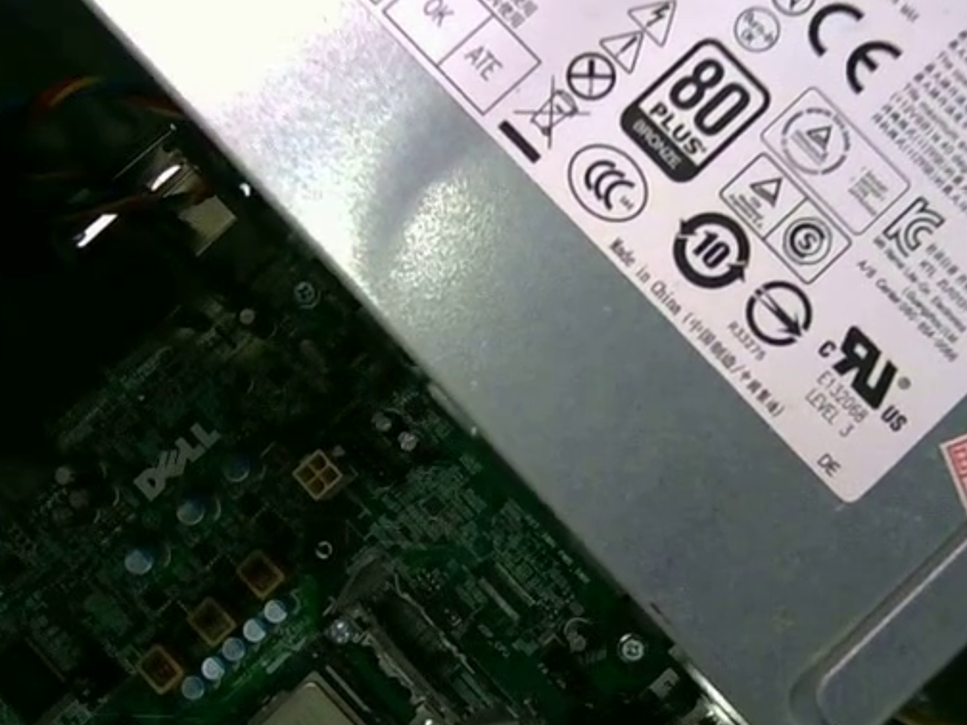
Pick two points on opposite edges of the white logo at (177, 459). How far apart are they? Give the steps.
Actual size ≈ 2.4 cm
Edge pixels: (143, 491), (208, 431)
Apparent size = √((208 - 143)² + (491 - 431)²) = 88 px
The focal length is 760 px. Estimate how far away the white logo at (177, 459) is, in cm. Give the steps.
Distance from the camera = focal length × actual size / apparent size = 760 × 2.4 / 88 = 20.7 cm
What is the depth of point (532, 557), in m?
0.208
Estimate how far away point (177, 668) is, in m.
0.199
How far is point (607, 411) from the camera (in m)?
0.068
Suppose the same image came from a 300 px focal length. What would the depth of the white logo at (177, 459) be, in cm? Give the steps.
Distance from the camera = focal length × actual size / apparent size = 300 × 2.4 / 88 = 8.2 cm
